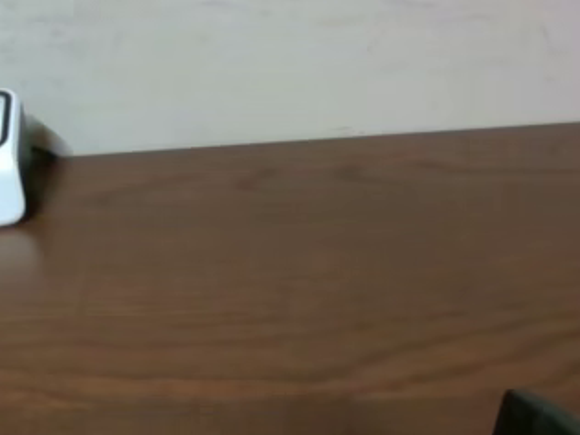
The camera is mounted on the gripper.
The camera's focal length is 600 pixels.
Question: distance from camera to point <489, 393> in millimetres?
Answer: About 318 mm

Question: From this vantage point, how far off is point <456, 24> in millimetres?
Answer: About 576 mm

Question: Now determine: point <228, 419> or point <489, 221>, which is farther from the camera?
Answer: Point <489, 221>

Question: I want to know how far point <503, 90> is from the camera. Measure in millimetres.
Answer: About 613 mm

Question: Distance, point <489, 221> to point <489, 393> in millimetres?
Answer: About 178 mm

